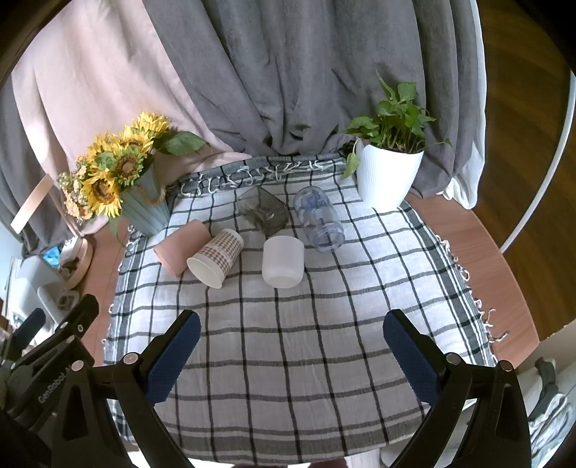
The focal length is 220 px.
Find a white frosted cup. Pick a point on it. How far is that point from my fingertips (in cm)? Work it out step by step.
Where the fingertips would meet: pixel (292, 308), depth ≈ 12.9 cm
White frosted cup: pixel (283, 261), depth ≈ 32.7 cm
Forward = object depth - fingertip depth = 32.7 - 12.9 = 19.8 cm
Right of the fingertips ≈ -1.1 cm
Down from the fingertips ≈ -1.5 cm
Distance = √(forward² + right² + down²) = √(19.8² + (-1.1)² + (-1.5)²) = 19.9 cm
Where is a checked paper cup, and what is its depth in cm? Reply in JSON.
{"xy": [216, 257], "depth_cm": 34.1}
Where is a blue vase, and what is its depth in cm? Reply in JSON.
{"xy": [144, 209], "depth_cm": 40.8}
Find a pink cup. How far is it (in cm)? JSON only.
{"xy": [182, 247], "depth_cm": 36.9}
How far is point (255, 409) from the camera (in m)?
0.244
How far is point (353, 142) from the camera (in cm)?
51.0
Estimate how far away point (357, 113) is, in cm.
47.3
